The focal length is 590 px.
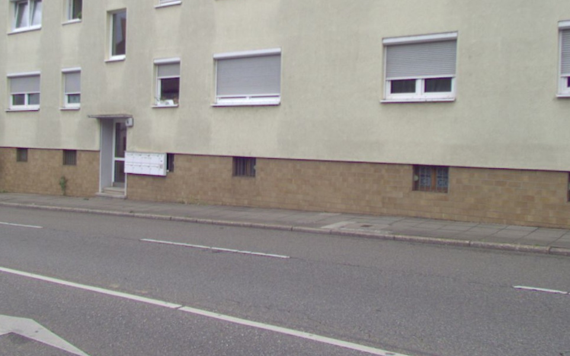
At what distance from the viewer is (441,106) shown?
1270 cm

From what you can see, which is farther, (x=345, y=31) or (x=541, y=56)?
(x=345, y=31)

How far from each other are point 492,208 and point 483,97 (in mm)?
2167

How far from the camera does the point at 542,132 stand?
38.4 ft

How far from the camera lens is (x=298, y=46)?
1448 centimetres

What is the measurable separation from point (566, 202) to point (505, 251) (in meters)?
2.55

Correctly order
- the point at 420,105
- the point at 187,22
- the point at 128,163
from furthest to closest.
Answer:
1. the point at 128,163
2. the point at 187,22
3. the point at 420,105

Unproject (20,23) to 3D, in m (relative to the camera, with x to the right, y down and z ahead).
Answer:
(-10.40, -5.89, 22.02)

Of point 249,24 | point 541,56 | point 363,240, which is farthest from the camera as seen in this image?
point 249,24

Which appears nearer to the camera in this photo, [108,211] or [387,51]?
[387,51]

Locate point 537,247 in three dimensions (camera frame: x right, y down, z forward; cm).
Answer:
(388, 104, 976)

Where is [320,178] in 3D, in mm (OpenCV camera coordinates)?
(829, 8, 14338)

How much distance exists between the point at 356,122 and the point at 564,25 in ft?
14.7

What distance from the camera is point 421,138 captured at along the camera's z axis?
13.0 m

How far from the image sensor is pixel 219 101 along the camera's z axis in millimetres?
16052

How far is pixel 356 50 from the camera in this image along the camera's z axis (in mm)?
13663

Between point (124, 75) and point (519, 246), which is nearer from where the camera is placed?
point (519, 246)

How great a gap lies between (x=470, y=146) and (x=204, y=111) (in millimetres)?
7095

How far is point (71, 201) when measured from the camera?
1844 centimetres

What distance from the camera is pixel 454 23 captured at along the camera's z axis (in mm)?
12505

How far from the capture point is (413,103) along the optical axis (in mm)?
13019

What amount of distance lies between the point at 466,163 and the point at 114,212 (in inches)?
340

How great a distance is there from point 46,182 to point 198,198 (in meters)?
7.10
